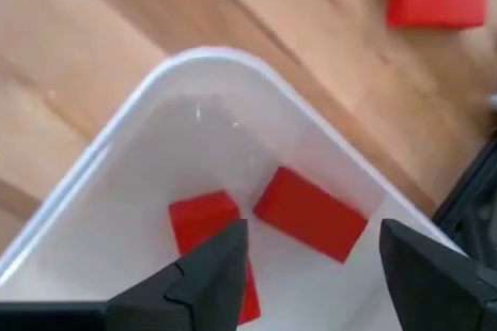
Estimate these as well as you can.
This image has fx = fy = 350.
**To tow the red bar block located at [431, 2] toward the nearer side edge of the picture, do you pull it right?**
yes

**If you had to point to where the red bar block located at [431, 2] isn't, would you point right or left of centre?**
left

